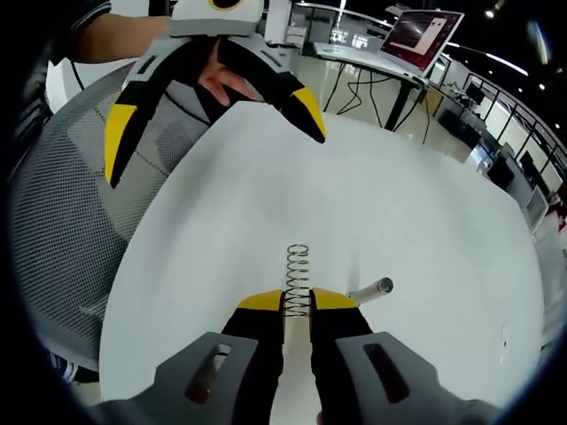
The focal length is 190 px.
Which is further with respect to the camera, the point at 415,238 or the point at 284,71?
the point at 415,238

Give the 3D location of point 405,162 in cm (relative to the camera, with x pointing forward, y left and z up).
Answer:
(29.6, -21.5, 8.9)

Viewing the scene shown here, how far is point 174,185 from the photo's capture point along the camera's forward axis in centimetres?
20.6

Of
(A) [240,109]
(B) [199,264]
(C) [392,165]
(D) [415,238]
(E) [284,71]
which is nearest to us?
(E) [284,71]

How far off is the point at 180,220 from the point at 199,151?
12.1cm

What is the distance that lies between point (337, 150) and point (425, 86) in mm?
287

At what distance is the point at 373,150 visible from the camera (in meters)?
0.298

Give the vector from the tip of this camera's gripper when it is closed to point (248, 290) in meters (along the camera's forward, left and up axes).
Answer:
(0.021, 0.039, -0.007)

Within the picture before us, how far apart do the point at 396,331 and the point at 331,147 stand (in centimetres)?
26.8

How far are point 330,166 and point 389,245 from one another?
134mm

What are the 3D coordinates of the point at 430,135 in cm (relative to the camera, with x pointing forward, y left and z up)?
(247.6, -251.4, 134.7)

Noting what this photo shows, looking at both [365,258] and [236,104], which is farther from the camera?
[236,104]

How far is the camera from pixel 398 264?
0.175m

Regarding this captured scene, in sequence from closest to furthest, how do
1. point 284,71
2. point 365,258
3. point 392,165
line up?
point 284,71, point 365,258, point 392,165

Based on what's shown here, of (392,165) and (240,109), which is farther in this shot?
(240,109)

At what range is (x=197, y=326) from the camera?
0.395 ft

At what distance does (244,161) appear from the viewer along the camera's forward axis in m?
0.242

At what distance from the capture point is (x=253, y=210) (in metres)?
0.197

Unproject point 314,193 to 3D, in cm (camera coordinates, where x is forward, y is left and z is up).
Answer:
(22.0, -2.8, 2.0)

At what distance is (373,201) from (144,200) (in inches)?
11.97

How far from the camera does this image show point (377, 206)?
0.220m

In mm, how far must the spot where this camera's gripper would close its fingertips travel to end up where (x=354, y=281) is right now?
67

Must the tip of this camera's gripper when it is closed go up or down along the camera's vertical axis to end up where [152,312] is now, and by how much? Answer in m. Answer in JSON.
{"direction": "down", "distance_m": 0.031}

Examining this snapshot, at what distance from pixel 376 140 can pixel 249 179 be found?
26.2cm

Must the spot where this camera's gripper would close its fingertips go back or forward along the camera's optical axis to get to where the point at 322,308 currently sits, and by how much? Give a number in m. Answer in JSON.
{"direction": "back", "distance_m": 0.043}

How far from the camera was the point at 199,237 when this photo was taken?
0.558ft

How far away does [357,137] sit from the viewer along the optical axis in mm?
319
